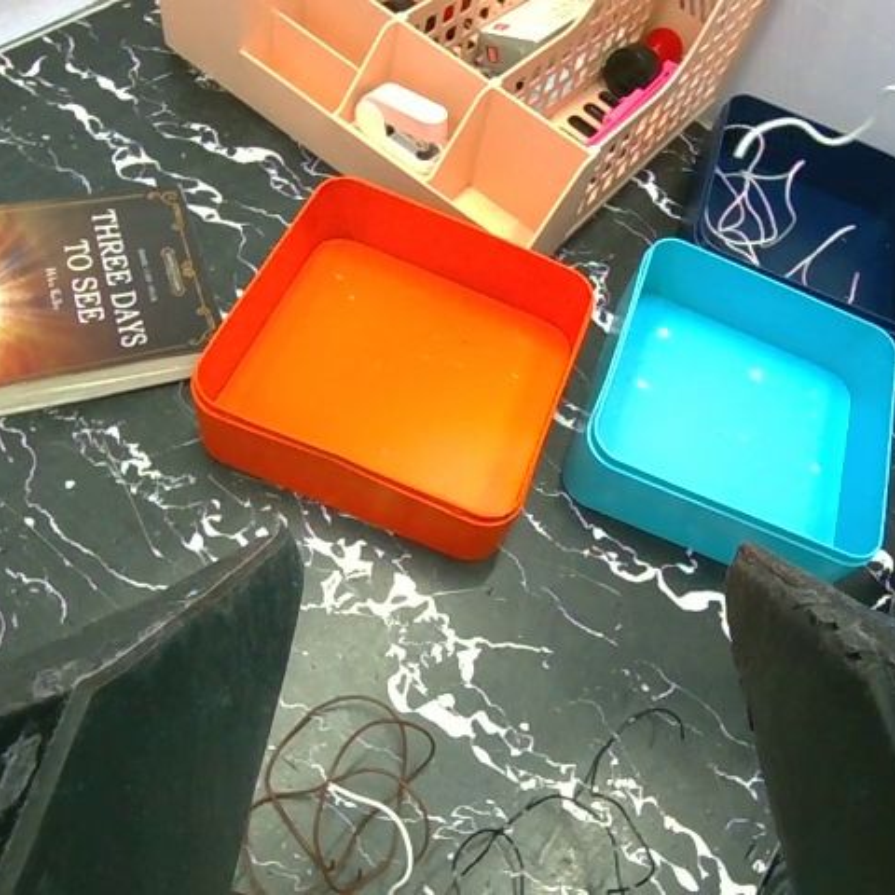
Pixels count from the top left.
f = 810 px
Question: Is the book in the direction the gripper goes when it moves left in the camera image?
A) no
B) yes
Answer: B)

Question: Would turning the camera right swing it away from or toward the book?
A) away from
B) toward
Answer: A)

